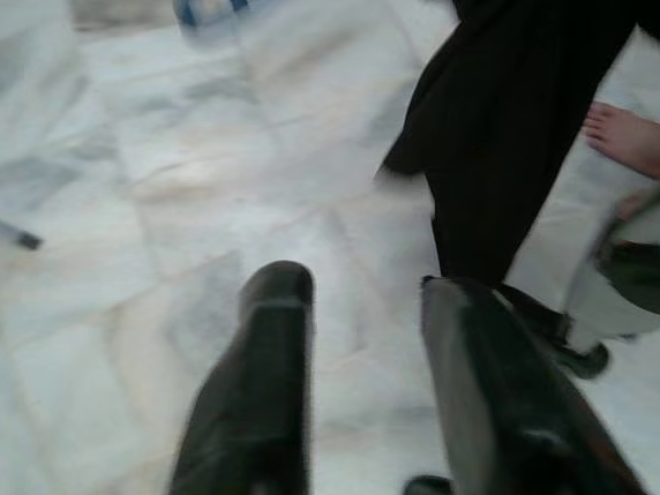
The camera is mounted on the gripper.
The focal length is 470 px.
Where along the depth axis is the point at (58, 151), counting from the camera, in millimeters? 886 millimeters
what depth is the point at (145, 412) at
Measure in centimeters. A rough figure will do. 72 centimeters
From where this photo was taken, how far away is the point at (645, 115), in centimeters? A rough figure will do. 89 centimeters
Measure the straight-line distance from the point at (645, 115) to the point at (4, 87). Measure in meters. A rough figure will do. 1.27 meters
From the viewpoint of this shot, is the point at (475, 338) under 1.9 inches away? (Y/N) N
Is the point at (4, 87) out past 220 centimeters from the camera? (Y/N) N
